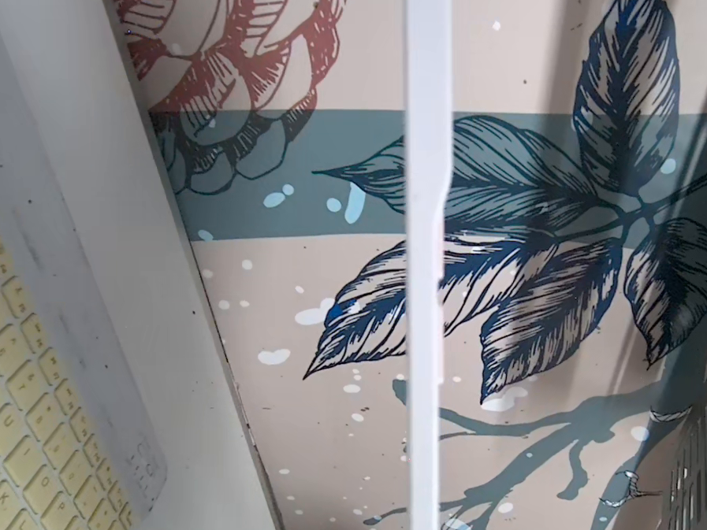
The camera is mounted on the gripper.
Tell me the distance from the camera to the point at (129, 376). (in mm)
That's 291 millimeters.
Depth to the point at (591, 463), please. (in mm)
Its depth is about 484 millimeters.
Work out whether the point at (262, 499) or the point at (656, 284) is the more distant one.
The point at (262, 499), by depth.
camera to the point at (375, 75) longer than camera to the point at (370, 399)? Answer yes or no.
No.
What is the depth value of the point at (314, 454), in mm?
Close to 541 millimeters.
